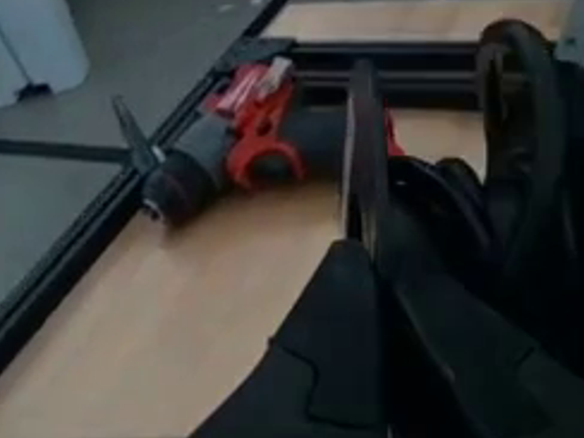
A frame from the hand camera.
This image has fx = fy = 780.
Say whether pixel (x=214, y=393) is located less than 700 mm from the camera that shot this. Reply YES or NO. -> YES
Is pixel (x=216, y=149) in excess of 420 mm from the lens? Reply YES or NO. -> YES
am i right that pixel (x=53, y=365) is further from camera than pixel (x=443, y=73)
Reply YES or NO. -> NO
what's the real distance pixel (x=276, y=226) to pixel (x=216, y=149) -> 74 mm
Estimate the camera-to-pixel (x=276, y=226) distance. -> 554 mm
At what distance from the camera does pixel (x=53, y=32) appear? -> 2581 mm
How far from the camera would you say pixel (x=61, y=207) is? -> 2135 mm
